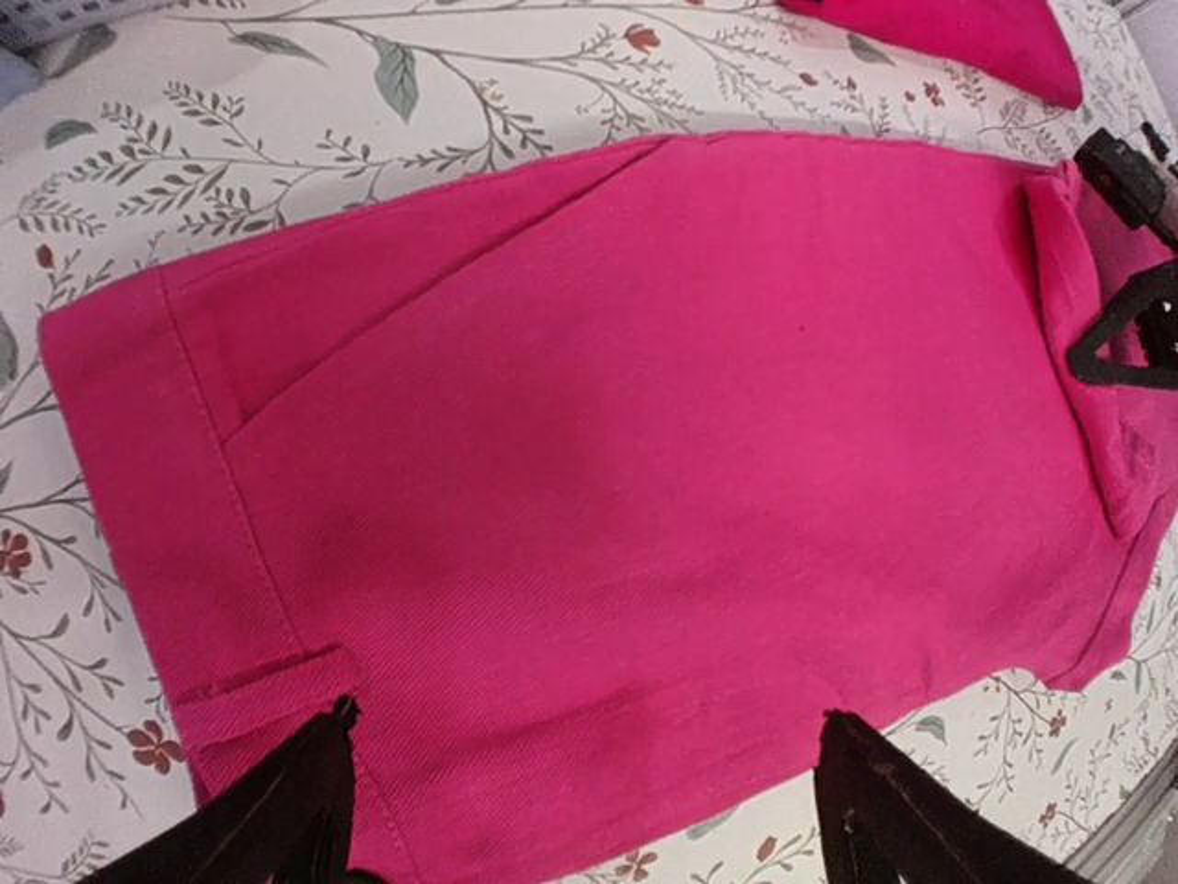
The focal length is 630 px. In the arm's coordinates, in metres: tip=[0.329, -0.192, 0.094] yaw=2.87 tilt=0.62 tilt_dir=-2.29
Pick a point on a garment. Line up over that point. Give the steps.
Garment: at (635, 455)
Where the gripper would land: (509, 652)
Offset right in the picture ≈ 0.039 m
Offset up in the picture ≈ 0.054 m
Picture right, in the arm's axes = (cos(yaw), sin(yaw)) = (cos(2.87), sin(2.87)) = (-0.963, 0.268)
Picture up, in the arm's axes = (-sin(yaw), cos(yaw)) = (-0.268, -0.963)
Move = offset right × picture right + offset up × picture up = 0.039 × (-0.963, 0.268) + 0.054 × (-0.268, -0.963) = (-0.052, -0.042) m
Target = tip + move = (0.329, -0.192) + (-0.052, -0.042) = (0.277, -0.234) m
Distance to move = √((-0.052)² + (-0.042)²) = 0.067 m
Lined up to begin with (within 0.02 m)? 0.067 ≥ 0.02, so no
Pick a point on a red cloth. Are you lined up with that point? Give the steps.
Red cloth: at (1013, 37)
Where the gripper would land: (509, 652)
Offset right in the picture ≈ 0.278 m
Offset up in the picture ≈ 0.295 m
Picture right, in the arm's axes = (cos(yaw), sin(yaw)) = (cos(2.87), sin(2.87)) = (-0.963, 0.268)
Picture up, in the arm's axes = (-sin(yaw), cos(yaw)) = (-0.268, -0.963)
Move = offset right × picture right + offset up × picture up = 0.278 × (-0.963, 0.268) + 0.295 × (-0.268, -0.963) = (-0.347, -0.210) m
Target = tip + move = (0.329, -0.192) + (-0.347, -0.210) = (-0.018, -0.402) m
Distance to move = √((-0.347)² + (-0.210)²) = 0.406 m
Lined up (within 0.02 m)? 0.406 ≥ 0.02, so no
